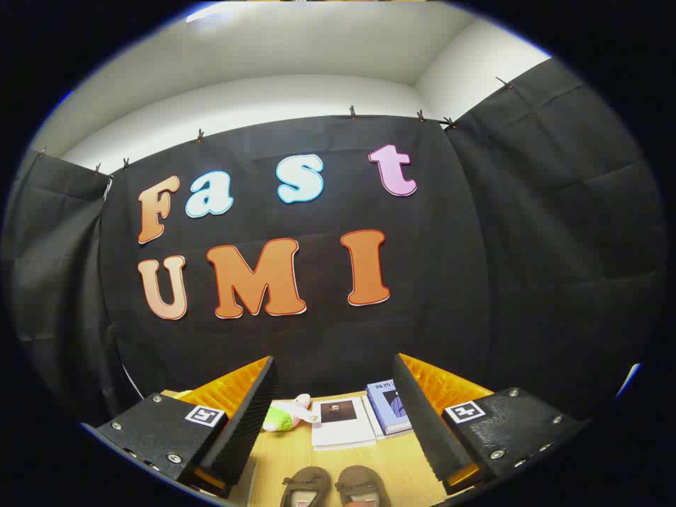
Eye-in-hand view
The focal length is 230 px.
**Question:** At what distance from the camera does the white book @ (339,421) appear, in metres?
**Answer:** 0.473

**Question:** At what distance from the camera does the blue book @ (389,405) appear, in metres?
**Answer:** 0.450

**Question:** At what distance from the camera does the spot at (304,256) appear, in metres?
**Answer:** 0.837

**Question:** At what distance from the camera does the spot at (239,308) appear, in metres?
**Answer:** 0.783

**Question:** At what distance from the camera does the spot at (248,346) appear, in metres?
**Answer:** 0.763

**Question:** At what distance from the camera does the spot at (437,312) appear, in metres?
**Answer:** 0.836

